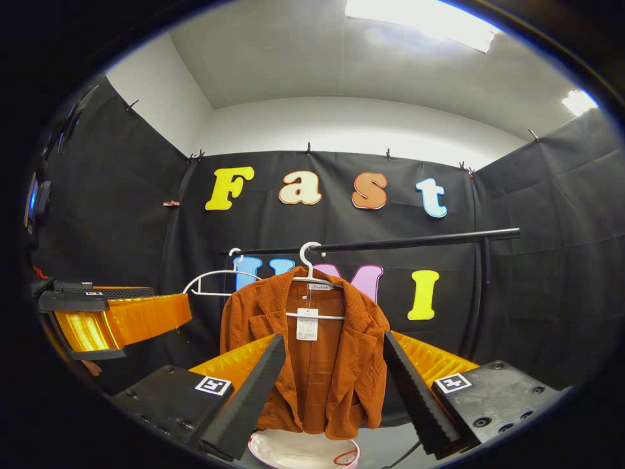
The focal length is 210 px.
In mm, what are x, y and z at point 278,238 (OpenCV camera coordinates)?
(-174, 20, 1043)

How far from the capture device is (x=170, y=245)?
3.316 feet

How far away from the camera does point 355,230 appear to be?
1033mm

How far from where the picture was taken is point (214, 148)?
1724 millimetres

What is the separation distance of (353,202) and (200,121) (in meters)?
2.032

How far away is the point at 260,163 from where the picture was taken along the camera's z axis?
3.871 ft

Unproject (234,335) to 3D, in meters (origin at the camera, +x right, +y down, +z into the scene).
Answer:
(-0.179, 0.248, 0.387)

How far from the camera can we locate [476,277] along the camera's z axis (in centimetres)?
86.7

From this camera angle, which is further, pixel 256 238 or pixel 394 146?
pixel 394 146

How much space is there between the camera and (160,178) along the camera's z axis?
98.9 centimetres

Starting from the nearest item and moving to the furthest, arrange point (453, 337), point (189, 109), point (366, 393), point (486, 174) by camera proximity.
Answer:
point (366, 393) < point (453, 337) < point (486, 174) < point (189, 109)

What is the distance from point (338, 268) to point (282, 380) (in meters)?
0.667

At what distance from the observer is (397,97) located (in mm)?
1727

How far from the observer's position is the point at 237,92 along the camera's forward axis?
69.33 inches

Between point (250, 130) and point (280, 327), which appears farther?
point (250, 130)

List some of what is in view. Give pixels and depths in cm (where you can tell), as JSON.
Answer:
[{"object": "black rail", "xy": [409, 243], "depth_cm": 33.3}, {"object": "rust-orange corduroy jacket", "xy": [314, 358], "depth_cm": 41.4}, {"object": "empty white hanger", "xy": [217, 281]}, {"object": "round white hamper", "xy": [298, 451]}]

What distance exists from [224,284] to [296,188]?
70.0 cm

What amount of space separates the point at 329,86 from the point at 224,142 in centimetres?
129.5
